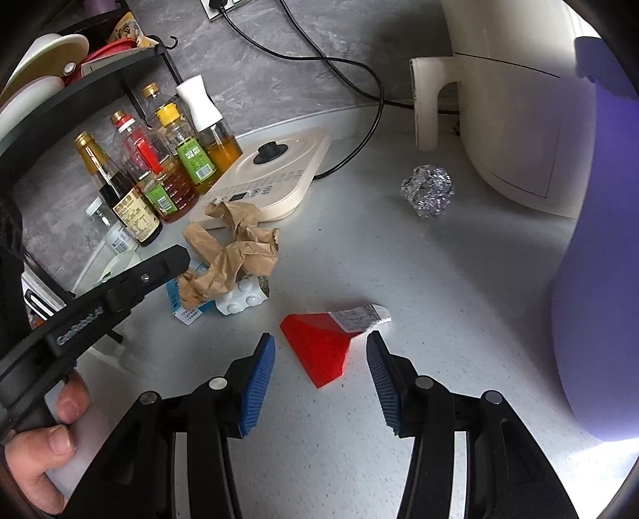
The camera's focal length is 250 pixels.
[request] Work out whether pixel (305, 365) or pixel (192, 197) is the more distant one.
[reply] Pixel (192, 197).
[request] At what distance from the camera does pixel (169, 223) appear? Roughly is fine.
[reply] 384 mm.
[request] Please report the distance between the lens and pixel (461, 241). Roughly is fine.
[reply] 173 mm.
[request] depth from camera for pixel (123, 284)
Roughly is fine.
[reply] 83 mm.
[request] How much distance separates the camera from pixel (505, 416)? Roughly is fine.
[reply] 48 mm.
[request] Distance of pixel (264, 161) from the lens? Roughly is fine.
[reply] 321 mm.
[request] Pixel (505, 416) from pixel (123, 284), distance? Roughly is fine.
[reply] 151 mm.
